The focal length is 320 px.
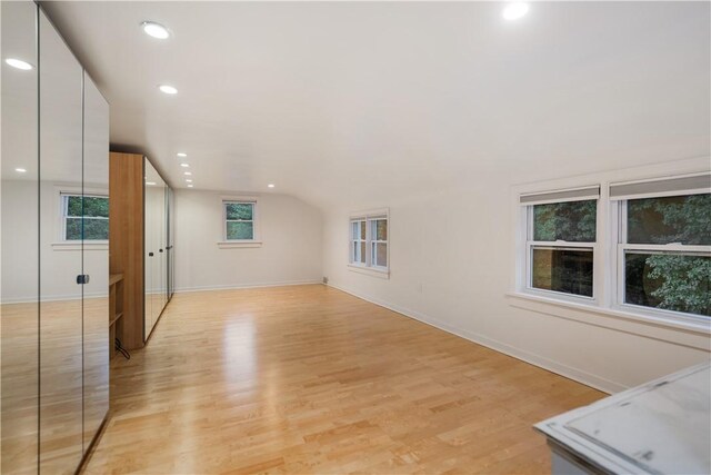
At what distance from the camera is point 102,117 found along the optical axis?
210 cm

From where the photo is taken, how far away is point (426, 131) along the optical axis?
295cm

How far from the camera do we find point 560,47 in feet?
5.46

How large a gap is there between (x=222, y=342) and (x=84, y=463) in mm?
2087

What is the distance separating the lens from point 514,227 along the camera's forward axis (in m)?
3.46

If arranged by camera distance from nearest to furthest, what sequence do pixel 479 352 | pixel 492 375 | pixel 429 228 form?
pixel 492 375 → pixel 479 352 → pixel 429 228

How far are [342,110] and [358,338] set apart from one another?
8.85 feet

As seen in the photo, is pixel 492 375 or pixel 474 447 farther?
pixel 492 375

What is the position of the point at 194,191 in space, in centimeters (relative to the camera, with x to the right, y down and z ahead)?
(-358, -102, 721)

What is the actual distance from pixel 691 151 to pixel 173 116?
13.0 feet

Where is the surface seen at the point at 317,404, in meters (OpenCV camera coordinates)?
(-0.29, 1.27, 2.46)

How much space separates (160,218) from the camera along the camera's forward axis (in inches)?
192

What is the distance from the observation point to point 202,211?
7.29m

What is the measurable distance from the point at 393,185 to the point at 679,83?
3270 millimetres

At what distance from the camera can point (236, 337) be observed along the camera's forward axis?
4.05m

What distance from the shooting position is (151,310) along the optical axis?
4203 millimetres

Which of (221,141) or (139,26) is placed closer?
(139,26)

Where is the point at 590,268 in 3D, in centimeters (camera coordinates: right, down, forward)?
(213, 28, 294)

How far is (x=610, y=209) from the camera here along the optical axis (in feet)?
8.90

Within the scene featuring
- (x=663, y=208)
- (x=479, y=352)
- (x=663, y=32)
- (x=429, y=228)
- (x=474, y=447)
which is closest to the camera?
(x=663, y=32)

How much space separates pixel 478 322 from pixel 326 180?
3248 mm

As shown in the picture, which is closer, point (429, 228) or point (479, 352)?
point (479, 352)

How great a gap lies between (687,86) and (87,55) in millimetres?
3394
